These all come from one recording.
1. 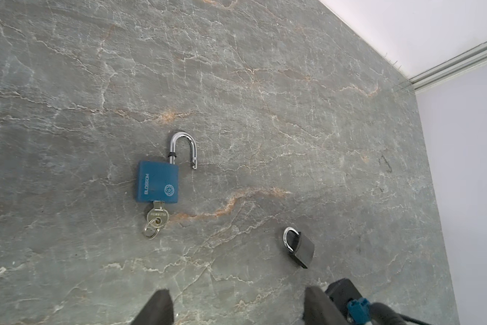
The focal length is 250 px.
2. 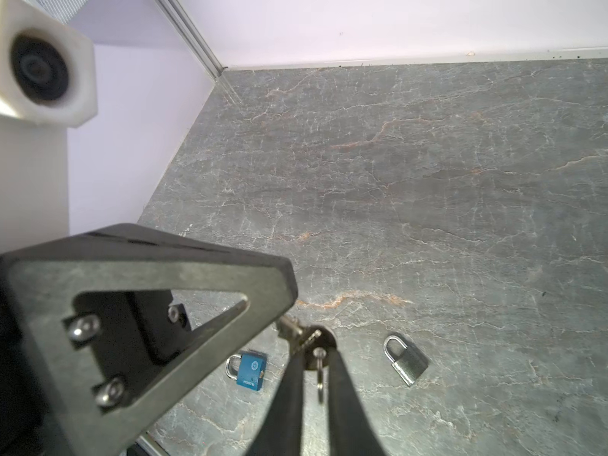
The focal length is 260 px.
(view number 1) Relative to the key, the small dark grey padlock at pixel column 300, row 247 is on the right in the image.
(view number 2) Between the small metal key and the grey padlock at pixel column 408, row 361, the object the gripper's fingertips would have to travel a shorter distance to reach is the small metal key.
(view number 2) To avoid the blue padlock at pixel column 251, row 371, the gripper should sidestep right.
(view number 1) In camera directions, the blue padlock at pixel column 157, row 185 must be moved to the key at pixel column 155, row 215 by 0.2cm to the left, 2.6cm down and 0.2cm forward.
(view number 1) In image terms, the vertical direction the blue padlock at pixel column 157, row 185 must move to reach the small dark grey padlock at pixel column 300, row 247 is down.
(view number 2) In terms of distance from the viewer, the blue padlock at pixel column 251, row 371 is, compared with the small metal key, farther.
